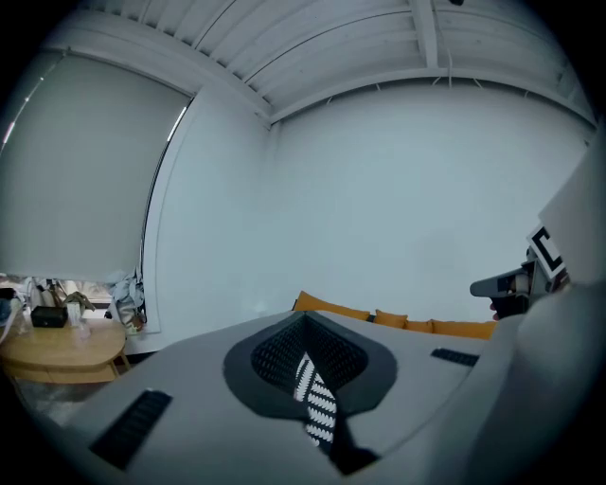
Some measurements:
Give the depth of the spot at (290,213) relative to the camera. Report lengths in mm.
~1327 mm
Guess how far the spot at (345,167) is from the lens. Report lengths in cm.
~107.0 cm
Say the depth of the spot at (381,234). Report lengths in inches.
~35.2 in
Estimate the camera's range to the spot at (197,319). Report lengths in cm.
~103.9 cm
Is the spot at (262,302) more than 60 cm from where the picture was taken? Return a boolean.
True
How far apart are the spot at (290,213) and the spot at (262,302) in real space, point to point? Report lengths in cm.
~96.4 cm
